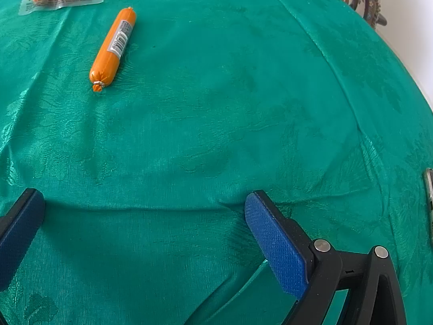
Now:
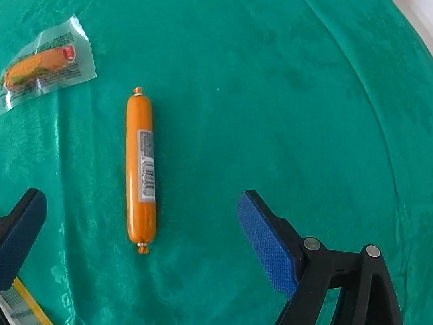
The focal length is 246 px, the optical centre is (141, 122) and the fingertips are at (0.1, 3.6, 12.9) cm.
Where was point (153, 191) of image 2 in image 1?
[120, 52]
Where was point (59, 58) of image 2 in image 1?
out of view
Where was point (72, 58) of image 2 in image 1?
out of view
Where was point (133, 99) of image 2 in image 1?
[125, 10]
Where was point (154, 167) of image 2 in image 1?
[125, 44]
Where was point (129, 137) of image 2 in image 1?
[113, 26]
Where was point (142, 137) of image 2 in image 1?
[123, 23]
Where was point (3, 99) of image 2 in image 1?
[28, 6]
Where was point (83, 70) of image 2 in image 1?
out of view
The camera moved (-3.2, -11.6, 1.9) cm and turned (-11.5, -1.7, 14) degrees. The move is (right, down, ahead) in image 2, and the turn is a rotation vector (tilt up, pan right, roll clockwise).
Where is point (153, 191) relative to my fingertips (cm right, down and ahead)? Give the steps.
Match in image 1: (120, 52)
Lens distortion: small
With the camera's turn undone = (120, 52) rotated by (11.5, 1.7, -14) degrees = (102, 3)
Parallax in y = 3 - 191 = -188 px
Pixels from centre = 3 - 122 = -119 px
Depth = (focal length * move down - pixels from centre * move ahead) / parallax = (246 * (-11.6) - (-119) * 1.9) / (-188) = (-2853.6 - (-226.1)) / (-188) = -2627.5 / (-188) = 14.0 cm
Right of the camera = (x - centre x) * depth / focal length = (153 - 141) * 14.0 / 246 = 0.7 cm
Down from the camera = (y - centre y) * depth / focal length = (191 - 122) * 14.0 / 246 = 3.9 cm
From the fingertips = (right, down, depth) - fingertips = (0.7, 3.9, 14.0) - (0.1, 3.6, 12.9) = (0.6, 0.3, 1.1) cm
Between the fingers? maybe
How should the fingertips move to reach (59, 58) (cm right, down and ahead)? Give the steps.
Match in image 1: out of view, so can't triangulate
Depth by eye: about 18.3 cm
Right of the camera: about -6.5 cm
Down from the camera: about -5.1 cm
From the fingertips = (right, down, depth) - fingertips = (-6.5, -5.1, 18.3) - (0.1, 3.6, 12.9) = (-6.6, -8.7, 5.4) cm
Between the fingers? no
